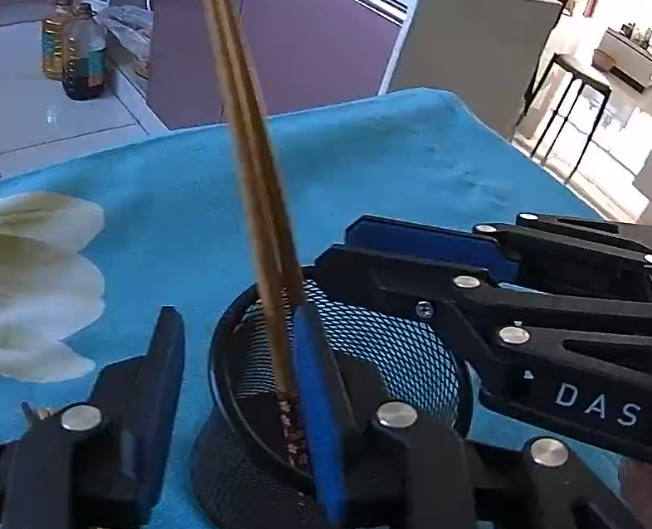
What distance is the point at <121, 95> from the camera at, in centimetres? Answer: roughly 161.8 cm
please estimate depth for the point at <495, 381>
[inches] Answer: roughly 4.6 in
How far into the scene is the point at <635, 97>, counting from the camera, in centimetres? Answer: roughly 386.3 cm
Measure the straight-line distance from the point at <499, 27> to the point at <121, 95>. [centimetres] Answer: roughly 130.5 cm
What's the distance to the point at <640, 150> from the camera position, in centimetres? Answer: roughly 342.1 cm
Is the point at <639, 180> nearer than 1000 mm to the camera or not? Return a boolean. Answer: false
